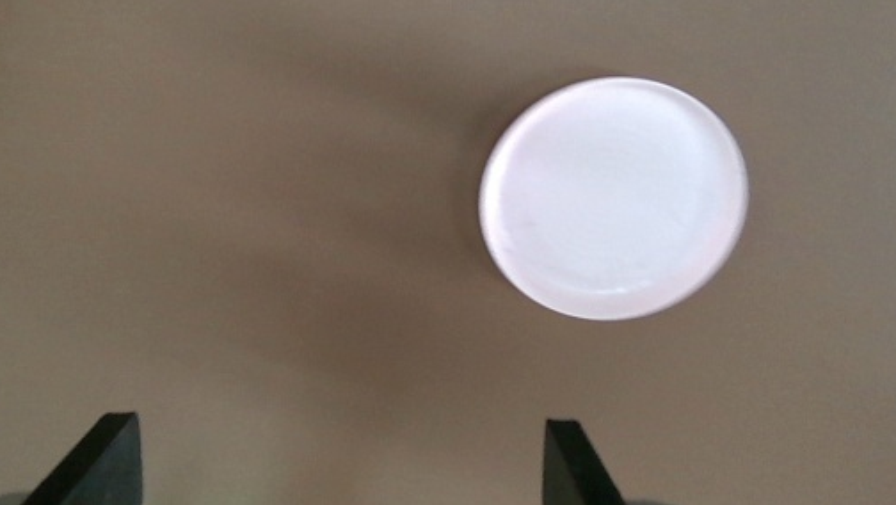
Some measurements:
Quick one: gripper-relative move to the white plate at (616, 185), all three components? right: 18 centimetres, then up: 2 centimetres, then forward: 34 centimetres
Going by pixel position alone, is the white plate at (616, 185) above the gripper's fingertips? yes
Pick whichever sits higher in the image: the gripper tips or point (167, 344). point (167, 344)
